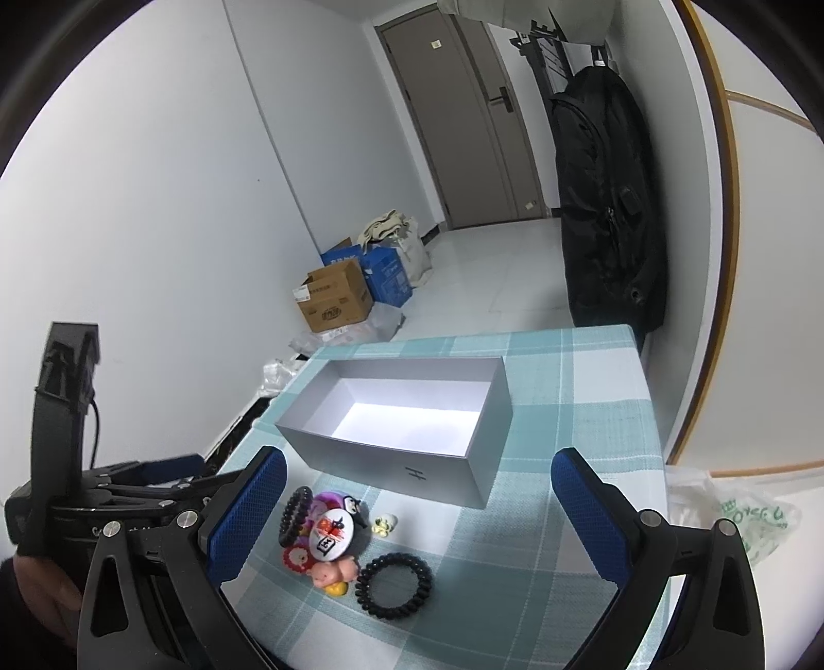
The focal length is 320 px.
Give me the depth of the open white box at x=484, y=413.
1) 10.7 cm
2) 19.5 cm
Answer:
2)
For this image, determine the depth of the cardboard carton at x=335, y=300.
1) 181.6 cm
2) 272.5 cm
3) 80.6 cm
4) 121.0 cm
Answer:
4)
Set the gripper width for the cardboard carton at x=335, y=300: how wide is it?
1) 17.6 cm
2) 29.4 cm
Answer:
2)
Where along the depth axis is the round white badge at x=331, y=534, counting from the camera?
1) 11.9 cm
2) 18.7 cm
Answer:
2)
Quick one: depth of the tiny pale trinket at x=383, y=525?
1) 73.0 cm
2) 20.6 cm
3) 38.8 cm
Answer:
2)
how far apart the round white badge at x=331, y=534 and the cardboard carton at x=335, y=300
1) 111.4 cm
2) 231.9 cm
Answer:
1)
